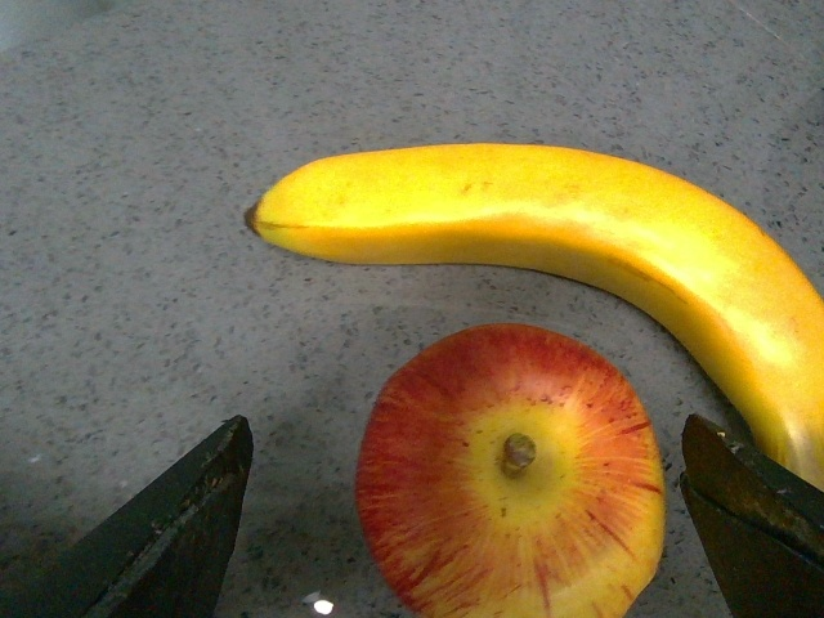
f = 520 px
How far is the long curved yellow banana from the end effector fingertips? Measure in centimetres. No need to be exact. 8
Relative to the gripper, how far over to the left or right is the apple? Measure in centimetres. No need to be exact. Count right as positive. 1
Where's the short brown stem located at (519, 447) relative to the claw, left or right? right
